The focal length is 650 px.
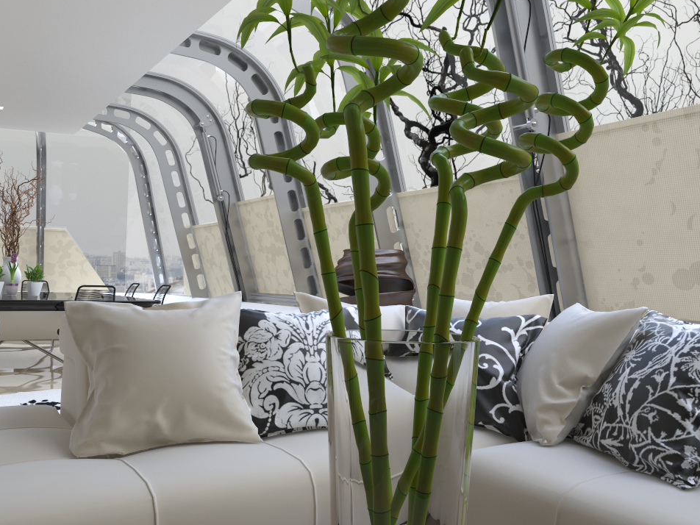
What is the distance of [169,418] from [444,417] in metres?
1.43

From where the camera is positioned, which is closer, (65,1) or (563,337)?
(563,337)

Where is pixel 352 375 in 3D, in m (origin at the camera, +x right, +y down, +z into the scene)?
(0.00, 0.14, 0.79)

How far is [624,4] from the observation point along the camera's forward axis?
3453mm

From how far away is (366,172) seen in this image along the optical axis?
30.5 inches

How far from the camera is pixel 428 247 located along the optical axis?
5.13 metres

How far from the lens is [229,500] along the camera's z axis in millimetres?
1726

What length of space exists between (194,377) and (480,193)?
9.73 ft

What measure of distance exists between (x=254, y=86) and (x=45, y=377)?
3484mm

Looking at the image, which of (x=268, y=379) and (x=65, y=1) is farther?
(x=65, y=1)

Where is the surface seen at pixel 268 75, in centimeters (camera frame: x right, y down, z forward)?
(-79, -182, 633)

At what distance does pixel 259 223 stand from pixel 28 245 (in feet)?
15.5

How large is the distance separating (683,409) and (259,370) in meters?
1.31

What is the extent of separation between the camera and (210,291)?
919 cm

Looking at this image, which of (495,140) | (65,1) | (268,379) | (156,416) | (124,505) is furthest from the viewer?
(65,1)

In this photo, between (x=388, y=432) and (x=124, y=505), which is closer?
(x=388, y=432)

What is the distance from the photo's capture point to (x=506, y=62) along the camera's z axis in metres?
3.84

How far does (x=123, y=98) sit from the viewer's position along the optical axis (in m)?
8.18

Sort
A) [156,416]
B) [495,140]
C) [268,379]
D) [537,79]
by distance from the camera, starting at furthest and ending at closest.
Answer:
[537,79] > [268,379] > [156,416] > [495,140]

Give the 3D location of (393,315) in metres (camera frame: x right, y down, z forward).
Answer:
(0.19, 0.23, 2.83)

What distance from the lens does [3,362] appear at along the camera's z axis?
7308 mm

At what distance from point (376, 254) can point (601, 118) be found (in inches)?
61.1

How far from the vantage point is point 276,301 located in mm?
7362
